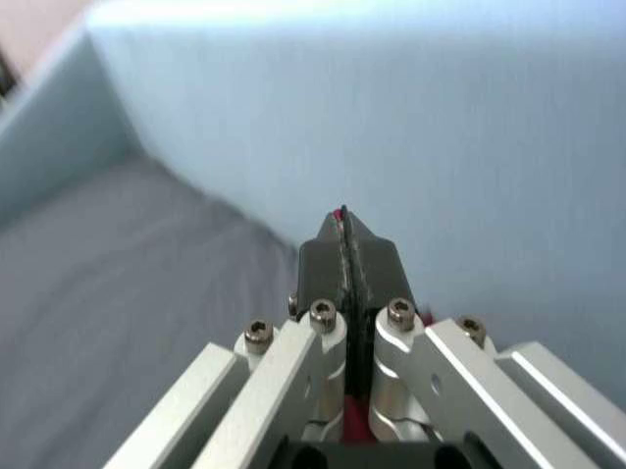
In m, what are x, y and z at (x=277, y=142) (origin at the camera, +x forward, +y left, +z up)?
(0.655, 0.074, 0.141)

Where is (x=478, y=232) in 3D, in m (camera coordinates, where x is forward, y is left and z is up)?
(0.444, -0.230, 0.003)

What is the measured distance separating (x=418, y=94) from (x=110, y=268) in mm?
715

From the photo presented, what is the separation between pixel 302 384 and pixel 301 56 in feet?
1.726

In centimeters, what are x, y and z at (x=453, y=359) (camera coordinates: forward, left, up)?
(6.9, -3.0, -2.0)

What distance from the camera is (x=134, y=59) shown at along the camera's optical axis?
0.925 m

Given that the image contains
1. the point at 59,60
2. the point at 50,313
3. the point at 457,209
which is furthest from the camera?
the point at 59,60

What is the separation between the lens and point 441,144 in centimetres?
43.3

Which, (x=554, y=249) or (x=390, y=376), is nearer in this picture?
(x=390, y=376)

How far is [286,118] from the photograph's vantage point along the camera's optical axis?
0.610m

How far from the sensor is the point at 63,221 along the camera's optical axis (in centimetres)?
92.1

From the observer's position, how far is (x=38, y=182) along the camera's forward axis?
3.269 ft

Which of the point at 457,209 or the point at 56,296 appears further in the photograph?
the point at 56,296

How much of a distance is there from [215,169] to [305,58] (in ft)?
1.400

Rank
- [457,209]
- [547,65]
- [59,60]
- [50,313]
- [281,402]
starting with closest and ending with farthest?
[281,402] < [547,65] < [457,209] < [50,313] < [59,60]

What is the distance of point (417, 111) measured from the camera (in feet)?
1.433

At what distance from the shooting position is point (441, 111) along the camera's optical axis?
0.417 m

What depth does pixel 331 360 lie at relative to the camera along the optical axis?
87 millimetres

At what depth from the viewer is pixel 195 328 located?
59.1 cm

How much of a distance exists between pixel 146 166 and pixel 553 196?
3.797 feet

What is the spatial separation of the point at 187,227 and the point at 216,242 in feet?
0.377

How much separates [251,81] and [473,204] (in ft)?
1.449
